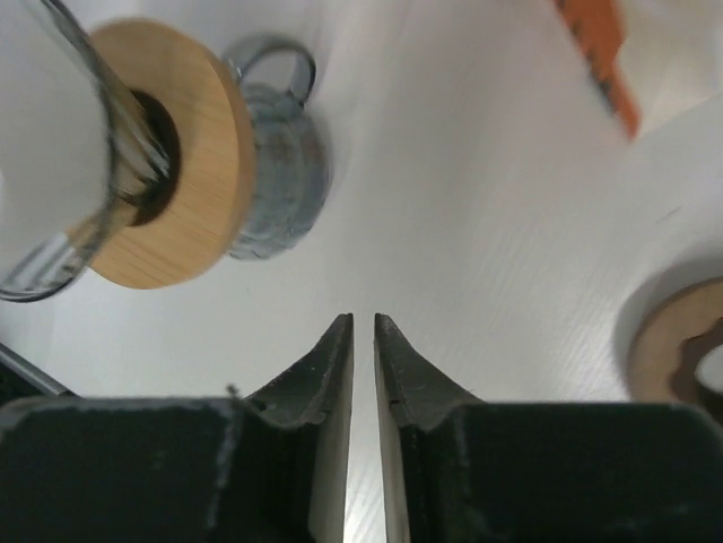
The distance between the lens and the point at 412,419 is 7 cm.
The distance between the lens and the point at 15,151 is 12 cm.
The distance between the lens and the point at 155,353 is 35 cm.
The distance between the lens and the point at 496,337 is 26 cm.
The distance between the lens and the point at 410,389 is 8 cm.
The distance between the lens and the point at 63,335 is 39 cm.
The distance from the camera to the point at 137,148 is 16 cm.
